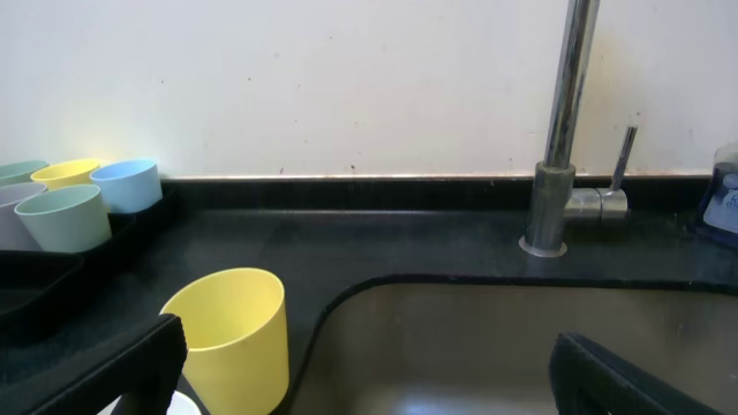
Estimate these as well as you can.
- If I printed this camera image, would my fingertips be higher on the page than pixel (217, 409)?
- yes
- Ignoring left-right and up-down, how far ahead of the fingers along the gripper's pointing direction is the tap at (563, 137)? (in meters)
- 0.27 meters
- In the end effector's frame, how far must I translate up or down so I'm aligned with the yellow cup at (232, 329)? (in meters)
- down 0.12 meters
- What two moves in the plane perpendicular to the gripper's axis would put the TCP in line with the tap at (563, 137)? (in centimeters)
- right 17 centimeters and down 3 centimeters
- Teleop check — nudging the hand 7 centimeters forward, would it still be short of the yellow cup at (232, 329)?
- yes
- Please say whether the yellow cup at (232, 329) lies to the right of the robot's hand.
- no
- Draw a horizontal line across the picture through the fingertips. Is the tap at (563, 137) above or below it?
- above
